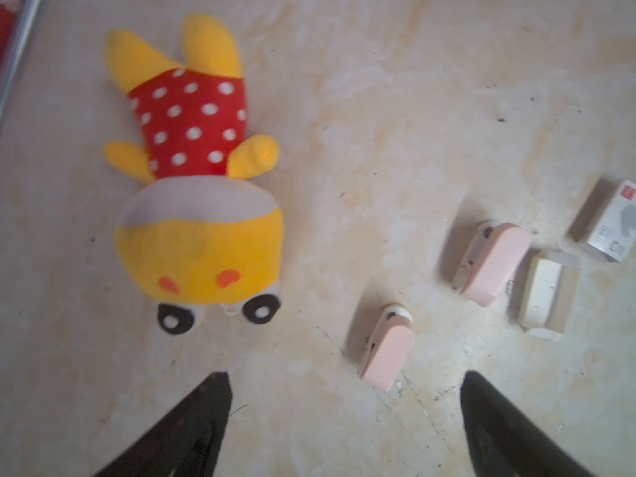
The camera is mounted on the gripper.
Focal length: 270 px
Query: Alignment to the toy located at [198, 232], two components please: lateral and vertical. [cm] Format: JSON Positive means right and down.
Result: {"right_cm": -9.1, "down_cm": -1.1}
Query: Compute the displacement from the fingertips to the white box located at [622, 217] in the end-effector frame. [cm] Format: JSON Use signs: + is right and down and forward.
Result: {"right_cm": 22.1, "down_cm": -0.5, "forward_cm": 13.1}
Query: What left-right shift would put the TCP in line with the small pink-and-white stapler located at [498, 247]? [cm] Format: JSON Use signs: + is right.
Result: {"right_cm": 11.7}
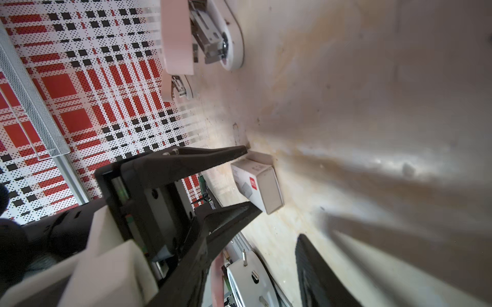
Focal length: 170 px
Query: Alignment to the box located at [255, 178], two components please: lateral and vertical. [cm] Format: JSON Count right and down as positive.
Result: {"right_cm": 0.6, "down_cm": -1.7}
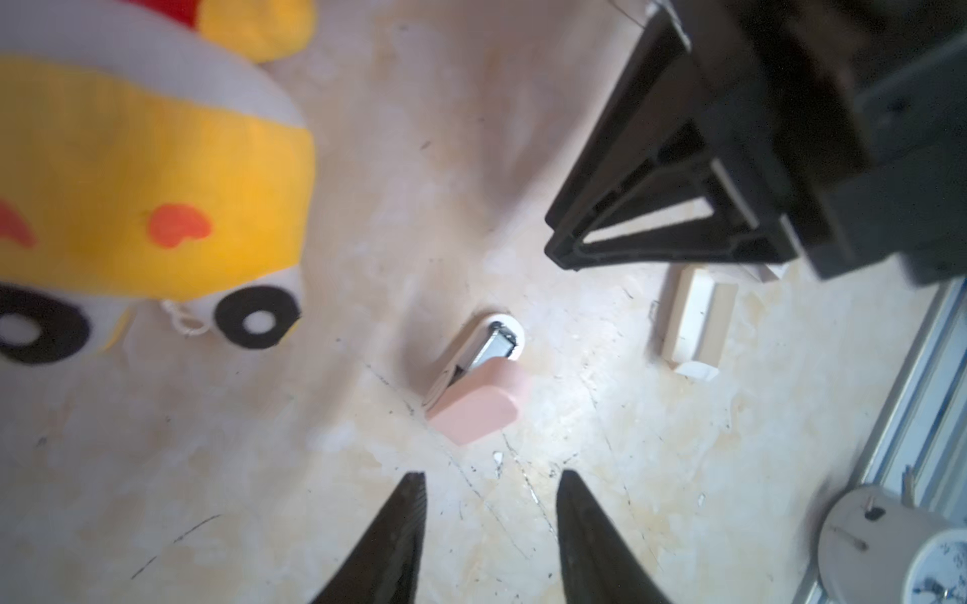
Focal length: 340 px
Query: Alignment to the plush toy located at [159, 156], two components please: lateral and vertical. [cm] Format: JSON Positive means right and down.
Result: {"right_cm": -9.6, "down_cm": -7.8}
